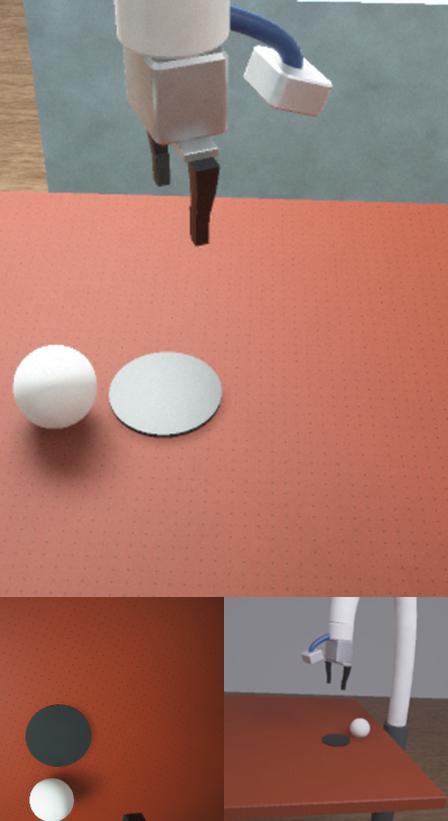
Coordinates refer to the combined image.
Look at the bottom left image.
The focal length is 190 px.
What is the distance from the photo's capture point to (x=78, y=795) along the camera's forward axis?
0.883 ft

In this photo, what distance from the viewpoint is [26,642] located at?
0.672ft

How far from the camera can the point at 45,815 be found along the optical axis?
19.5cm

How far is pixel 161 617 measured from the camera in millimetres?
249

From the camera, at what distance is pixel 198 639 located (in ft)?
0.90

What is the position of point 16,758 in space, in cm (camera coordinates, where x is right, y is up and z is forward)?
(-13.0, -6.7, 22.9)

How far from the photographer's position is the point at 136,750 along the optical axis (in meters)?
0.28

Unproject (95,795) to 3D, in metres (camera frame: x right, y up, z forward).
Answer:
(-0.022, -0.138, 0.278)

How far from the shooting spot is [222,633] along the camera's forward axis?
11.30 inches

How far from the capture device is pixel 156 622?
24.8 cm

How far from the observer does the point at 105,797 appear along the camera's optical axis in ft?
0.94
